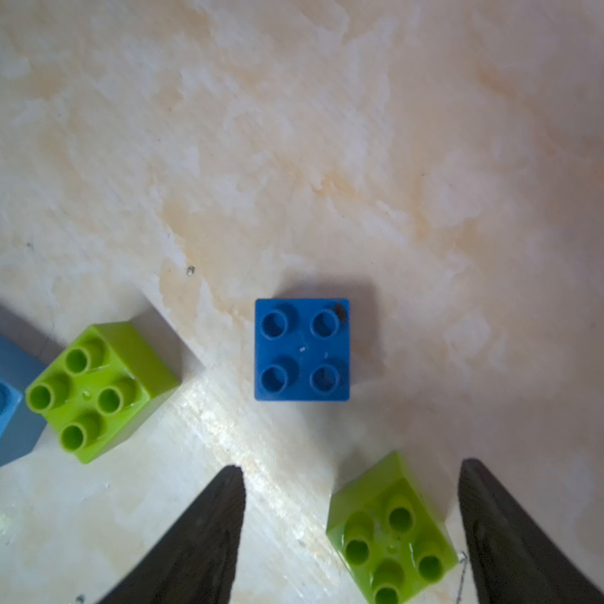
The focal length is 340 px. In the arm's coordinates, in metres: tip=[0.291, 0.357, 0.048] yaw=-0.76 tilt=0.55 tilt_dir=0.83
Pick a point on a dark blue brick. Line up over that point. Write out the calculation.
Dark blue brick: pixel (301, 349)
Where the gripper would land: (355, 441)
Gap right in the image ≈ -0.018 m
Gap up in the image ≈ 0.034 m
Image right, in the arm's axes = (cos(yaw), sin(yaw)) = (cos(-0.76), sin(-0.76)) = (0.725, -0.689)
Image up, in the arm's axes = (-sin(yaw), cos(yaw)) = (0.689, 0.725)
Move = gap right × image right + gap up × image up = -0.018 × (0.725, -0.689) + 0.034 × (0.689, 0.725) = (0.010, 0.037) m
Target = tip + move = (0.291, 0.357) + (0.010, 0.037) = (0.301, 0.394) m
Length of the move = √(0.010² + 0.037²) = 0.038 m
Lined up before moving (within 0.02 m)? 0.038 ≥ 0.02, so no
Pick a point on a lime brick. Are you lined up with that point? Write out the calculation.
Lime brick: pixel (390, 527)
Where the gripper would land: (355, 441)
Gap right in the image ≈ 0.011 m
Gap up in the image ≈ -0.016 m
Image right, in the arm's axes = (cos(yaw), sin(yaw)) = (cos(-0.76), sin(-0.76)) = (0.725, -0.689)
Image up, in the arm's axes = (-sin(yaw), cos(yaw)) = (0.689, 0.725)
Move = gap right × image right + gap up × image up = 0.011 × (0.725, -0.689) + (-0.016) × (0.689, 0.725) = (-0.003, -0.019) m
Target = tip + move = (0.291, 0.357) + (-0.003, -0.019) = (0.288, 0.338) m
Length of the move = √((-0.003)² + (-0.019)²) = 0.019 m
Lined up (within 0.02 m)? 0.019 < 0.02, so yes
